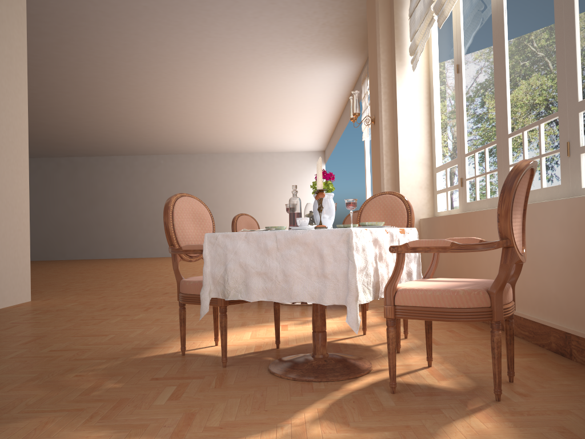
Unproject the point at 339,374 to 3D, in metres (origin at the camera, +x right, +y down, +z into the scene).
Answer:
(0.21, 0.68, 2.31)

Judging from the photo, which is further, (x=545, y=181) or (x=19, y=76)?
(x=19, y=76)

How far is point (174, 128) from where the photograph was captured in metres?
15.3

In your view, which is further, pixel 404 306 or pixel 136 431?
pixel 404 306

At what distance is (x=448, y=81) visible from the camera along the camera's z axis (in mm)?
4738

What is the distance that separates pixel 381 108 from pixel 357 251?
378 centimetres

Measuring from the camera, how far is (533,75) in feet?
10.3

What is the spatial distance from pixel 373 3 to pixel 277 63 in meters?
4.38

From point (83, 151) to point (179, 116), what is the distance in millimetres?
6737

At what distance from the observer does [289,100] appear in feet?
40.8

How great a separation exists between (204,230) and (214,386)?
1.08 m

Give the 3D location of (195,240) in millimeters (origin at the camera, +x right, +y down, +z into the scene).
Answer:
(-575, 90, 2989)

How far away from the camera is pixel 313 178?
19897mm

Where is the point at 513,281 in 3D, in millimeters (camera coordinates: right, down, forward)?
(941, 238, 2159)

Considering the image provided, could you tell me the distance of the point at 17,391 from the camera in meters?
2.24

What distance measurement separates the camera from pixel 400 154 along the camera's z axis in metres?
5.28

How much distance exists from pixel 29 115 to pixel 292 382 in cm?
1336

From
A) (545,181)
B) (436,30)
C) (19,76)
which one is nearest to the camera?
(545,181)

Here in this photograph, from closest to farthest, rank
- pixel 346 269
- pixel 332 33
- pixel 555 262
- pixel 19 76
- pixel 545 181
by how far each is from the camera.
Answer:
pixel 346 269 → pixel 555 262 → pixel 545 181 → pixel 19 76 → pixel 332 33

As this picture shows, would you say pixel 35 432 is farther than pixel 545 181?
No

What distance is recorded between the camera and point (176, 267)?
287 centimetres

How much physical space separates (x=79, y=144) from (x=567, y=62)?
17.0m

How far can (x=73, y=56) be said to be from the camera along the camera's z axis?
9.13 metres
